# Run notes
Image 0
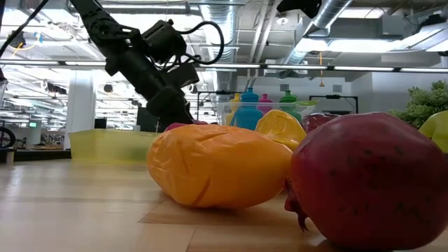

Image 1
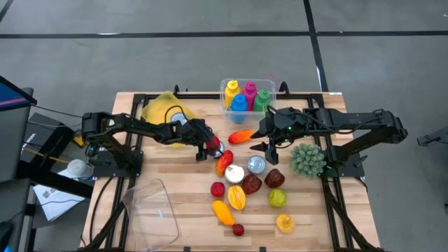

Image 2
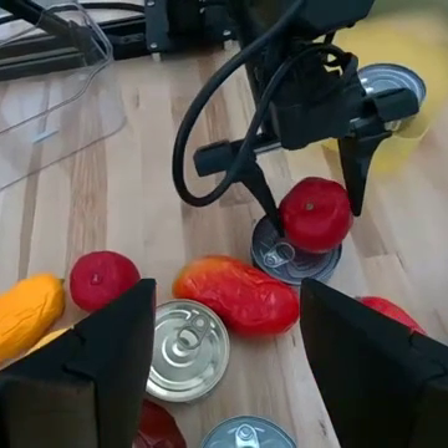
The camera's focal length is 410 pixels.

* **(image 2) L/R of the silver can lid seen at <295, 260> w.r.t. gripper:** Right
